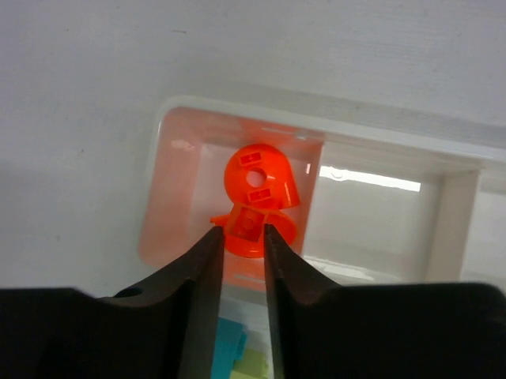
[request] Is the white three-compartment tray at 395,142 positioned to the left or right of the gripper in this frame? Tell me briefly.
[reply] Right, as far as I can tell.
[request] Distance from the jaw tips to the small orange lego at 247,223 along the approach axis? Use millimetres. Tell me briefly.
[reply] Approx. 27 mm.
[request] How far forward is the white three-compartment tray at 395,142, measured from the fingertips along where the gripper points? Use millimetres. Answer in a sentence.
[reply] It's 35 mm.
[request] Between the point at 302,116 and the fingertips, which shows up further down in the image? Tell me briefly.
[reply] The fingertips are further down in the image.
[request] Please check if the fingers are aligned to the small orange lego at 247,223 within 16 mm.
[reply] nope
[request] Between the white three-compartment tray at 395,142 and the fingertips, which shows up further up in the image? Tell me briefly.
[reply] In the image, the white three-compartment tray at 395,142 appears further up.
